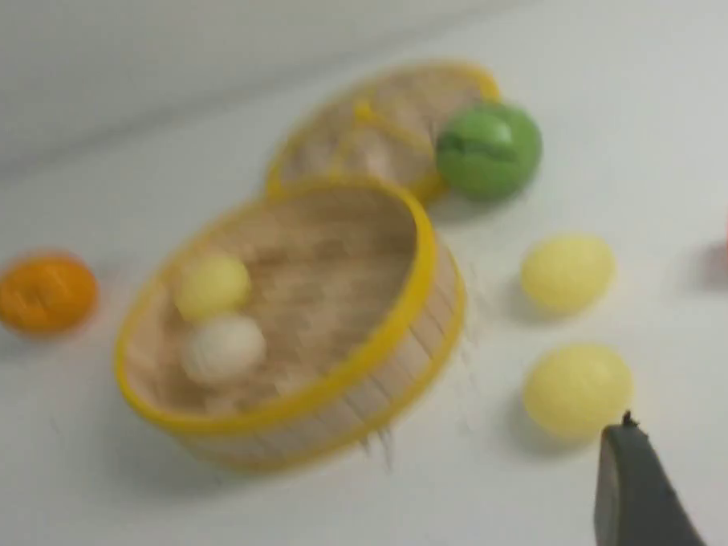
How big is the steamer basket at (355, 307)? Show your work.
True size ≈ 19.5 cm
Opposite edges: (144, 418), (440, 240)
Size in the image = √((440 − 144)² + (418 − 240)²) = 345 px
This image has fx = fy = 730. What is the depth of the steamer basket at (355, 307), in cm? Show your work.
Depth = focal length × true size / size in the image = 730 × 19.5 / 345 = 41.3 cm
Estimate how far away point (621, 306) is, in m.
0.413
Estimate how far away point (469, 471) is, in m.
0.386
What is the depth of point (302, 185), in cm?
51.0
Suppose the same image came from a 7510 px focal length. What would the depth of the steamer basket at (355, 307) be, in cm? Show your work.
Depth = focal length × true size / size in the image = 7510 × 19.5 / 345 = 424.5 cm
